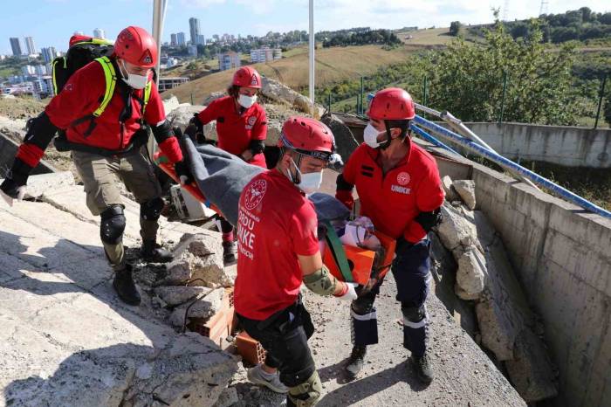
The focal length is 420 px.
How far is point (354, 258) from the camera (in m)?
2.494
